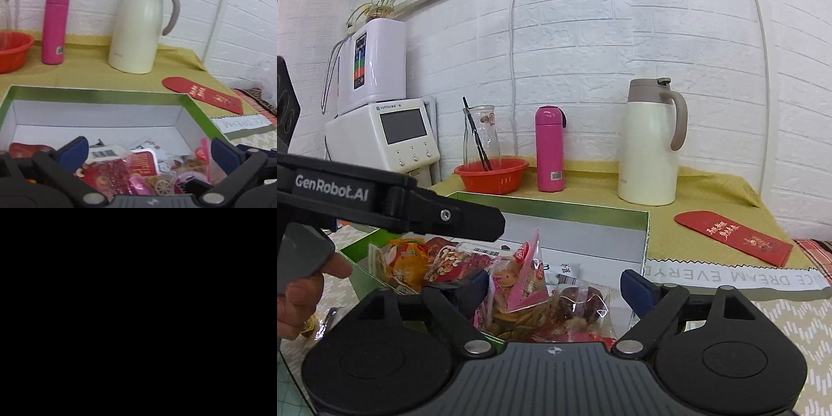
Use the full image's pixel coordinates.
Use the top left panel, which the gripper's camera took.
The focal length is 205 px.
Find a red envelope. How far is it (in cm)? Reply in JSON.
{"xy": [203, 95], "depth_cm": 52.7}
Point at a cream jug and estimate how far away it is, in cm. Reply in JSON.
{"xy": [140, 27], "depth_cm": 50.9}
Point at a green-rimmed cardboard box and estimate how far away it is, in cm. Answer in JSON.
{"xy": [99, 94], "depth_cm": 28.6}
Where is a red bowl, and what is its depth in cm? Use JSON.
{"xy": [0, 52], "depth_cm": 33.1}
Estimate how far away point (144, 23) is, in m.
0.506
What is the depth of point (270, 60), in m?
0.966
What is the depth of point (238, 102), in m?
0.538
